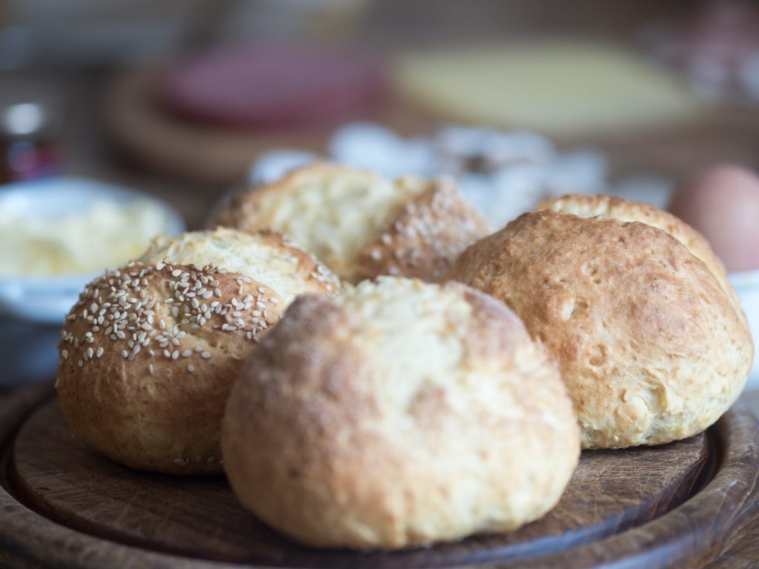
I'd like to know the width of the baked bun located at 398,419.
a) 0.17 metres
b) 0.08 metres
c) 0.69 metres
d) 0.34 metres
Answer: b
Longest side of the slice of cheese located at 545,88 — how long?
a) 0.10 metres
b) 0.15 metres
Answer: b
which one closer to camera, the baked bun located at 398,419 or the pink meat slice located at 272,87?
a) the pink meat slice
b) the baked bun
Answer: b
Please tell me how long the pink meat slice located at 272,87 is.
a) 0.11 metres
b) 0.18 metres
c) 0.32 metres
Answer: a
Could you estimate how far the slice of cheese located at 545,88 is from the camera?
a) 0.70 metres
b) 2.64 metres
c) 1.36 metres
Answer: a
